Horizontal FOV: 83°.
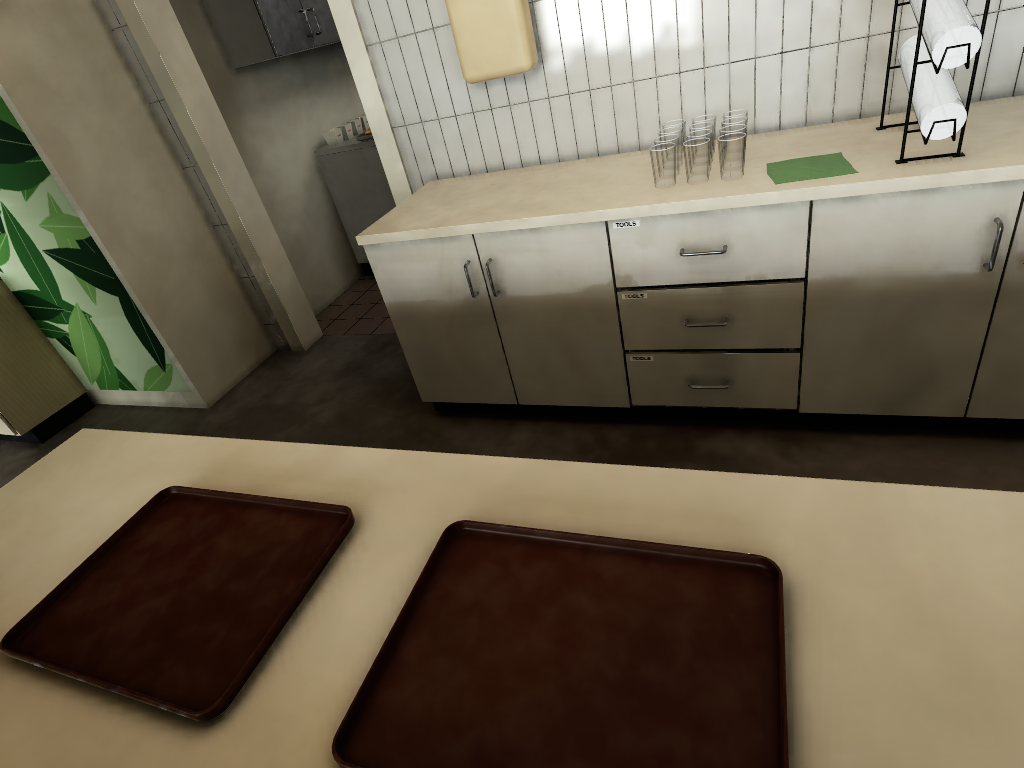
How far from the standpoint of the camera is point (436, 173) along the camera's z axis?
2.480m

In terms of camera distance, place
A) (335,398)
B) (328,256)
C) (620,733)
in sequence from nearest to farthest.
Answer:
(620,733), (335,398), (328,256)

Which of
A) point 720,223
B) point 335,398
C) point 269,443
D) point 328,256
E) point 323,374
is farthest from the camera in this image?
point 328,256

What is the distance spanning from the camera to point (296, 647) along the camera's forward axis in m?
0.673

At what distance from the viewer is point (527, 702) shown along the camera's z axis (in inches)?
21.93

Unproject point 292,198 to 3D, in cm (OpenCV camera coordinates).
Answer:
(-138.2, -116.8, 361.8)

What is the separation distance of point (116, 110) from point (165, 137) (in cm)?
23.8

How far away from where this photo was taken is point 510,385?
2.246 meters

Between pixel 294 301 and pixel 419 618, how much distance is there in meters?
2.991

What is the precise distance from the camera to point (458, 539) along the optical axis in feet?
2.460

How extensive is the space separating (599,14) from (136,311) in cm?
244.7

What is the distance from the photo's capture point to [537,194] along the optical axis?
1.974 meters

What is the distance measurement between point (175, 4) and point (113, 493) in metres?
2.962

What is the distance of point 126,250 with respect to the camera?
105.16 inches

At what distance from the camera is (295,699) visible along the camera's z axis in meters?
0.618

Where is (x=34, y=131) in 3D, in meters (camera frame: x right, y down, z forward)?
(-1.933, -1.022, 2.326)

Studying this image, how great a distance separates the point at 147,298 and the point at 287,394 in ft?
2.568

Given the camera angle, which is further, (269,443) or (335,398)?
(335,398)

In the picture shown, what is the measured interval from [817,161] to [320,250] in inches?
122.38

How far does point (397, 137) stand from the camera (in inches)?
96.02

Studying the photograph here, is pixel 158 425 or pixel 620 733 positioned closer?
pixel 620 733

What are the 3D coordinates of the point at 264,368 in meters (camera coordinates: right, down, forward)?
(-1.438, -0.090, 3.337)

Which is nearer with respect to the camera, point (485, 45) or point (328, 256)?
point (485, 45)
